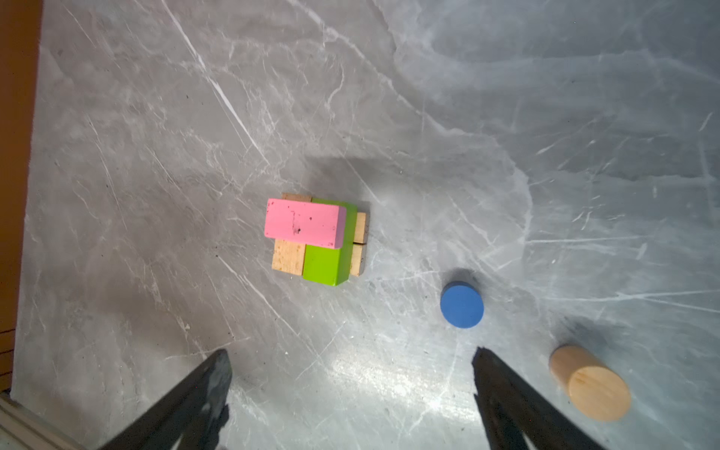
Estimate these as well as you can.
<question>To grasp the flat-topped blue cylinder at (462, 306), what opening width is needed?
[A] 27.6 cm
[B] 6.3 cm
[C] 3.0 cm
[D] 13.2 cm</question>
<answer>[C] 3.0 cm</answer>
<question>Roughly how far is the tan cylinder at (592, 384) from the wood block tower at (315, 238) in the actual scene?
[A] 12.8 cm
[B] 27.9 cm
[C] 18.9 cm
[D] 41.1 cm</question>
<answer>[C] 18.9 cm</answer>
